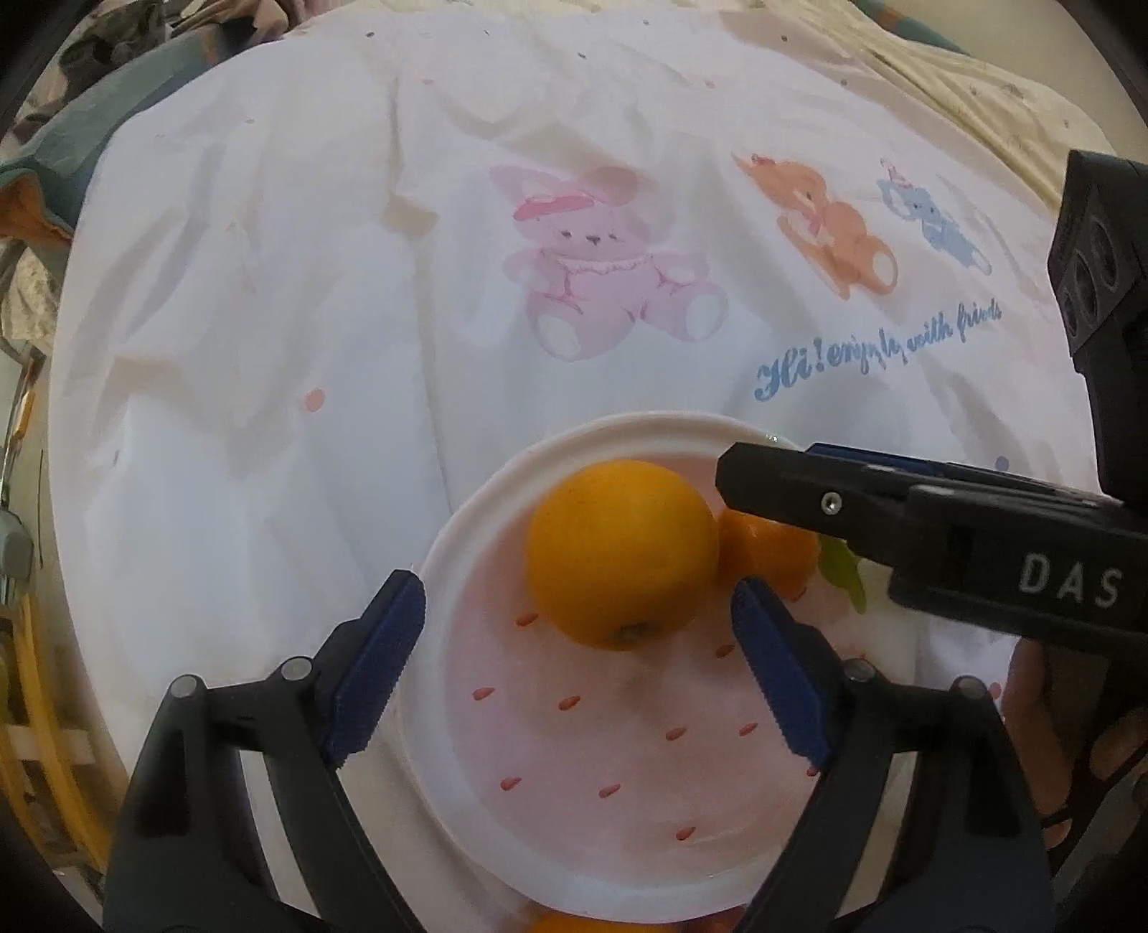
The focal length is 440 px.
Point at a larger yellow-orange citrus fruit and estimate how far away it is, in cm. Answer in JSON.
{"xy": [623, 539], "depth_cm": 11.9}
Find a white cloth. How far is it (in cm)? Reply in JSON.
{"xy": [316, 325], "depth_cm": 17.8}
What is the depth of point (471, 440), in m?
0.17
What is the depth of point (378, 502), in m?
0.15
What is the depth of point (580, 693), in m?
0.15
